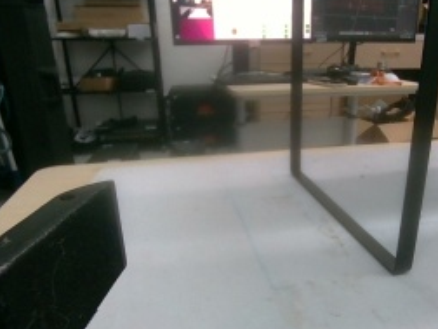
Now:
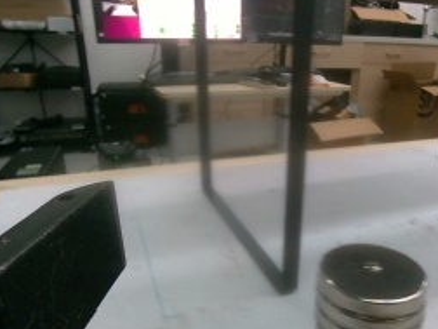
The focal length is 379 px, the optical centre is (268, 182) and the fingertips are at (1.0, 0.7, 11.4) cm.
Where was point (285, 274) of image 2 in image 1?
[400, 253]
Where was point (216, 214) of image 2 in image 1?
[309, 196]
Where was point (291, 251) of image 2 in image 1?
[408, 230]
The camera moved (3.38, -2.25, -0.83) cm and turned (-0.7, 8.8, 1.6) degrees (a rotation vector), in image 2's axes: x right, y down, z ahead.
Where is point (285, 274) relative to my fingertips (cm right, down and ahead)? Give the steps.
Same point in image 1: (400, 253)
Lens distortion: small
Corrected for the turn = (400, 253) rotated by (0.7, -8.8, -1.6) degrees = (339, 243)
Shift in x = 339 - 285 = 54 px
Pixels from centre = 339 - 268 = 71 px
Depth = (focal length · move right - pixels from centre · move ahead) / shift = (379 · 3.38 - 71 · (-0.83)) / 54 = (1281.02 - (-58.93)) / 54 = 1339.95 / 54 = 24.8 cm
Right of the camera = (x - centre x) · depth / focal length = (285 - 268) · 24.8 / 379 = 1.1 cm
Down from the camera = (y - centre y) · depth / focal length = (274 - 182) · 24.8 / 379 = 6.0 cm
From the fingertips = (right, down, depth) - fingertips = (1.1, 6.0, 24.8) - (1.0, 0.7, 11.4) = (0.1, 5.3, 13.4) cm
Between the fingers? no
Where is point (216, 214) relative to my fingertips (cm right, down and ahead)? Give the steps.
Same point in image 1: (309, 196)
Lens distortion: small
Corrected for the turn = (309, 196) rotated by (0.7, -8.8, -1.6) degrees = (251, 191)
Shift in x = 251 - 216 = 35 px
Pixels from centre = 251 - 268 = -17 px
Depth = (focal length · move right - pixels from centre · move ahead) / shift = (379 · 3.38 - (-17) · (-0.83)) / 35 = (1281.02 - 14.11) / 35 = 1266.91 / 35 = 36.2 cm
Right of the camera = (x - centre x) · depth / focal length = (216 - 268) · 36.2 / 379 = -5.0 cm
Down from the camera = (y - centre y) · depth / focal length = (214 - 182) · 36.2 / 379 = 3.1 cm
From the fingertips = (right, down, depth) - fingertips = (-5.0, 3.1, 36.2) - (1.0, 0.7, 11.4) = (-6.0, 2.4, 24.8) cm
Between the fingers? no
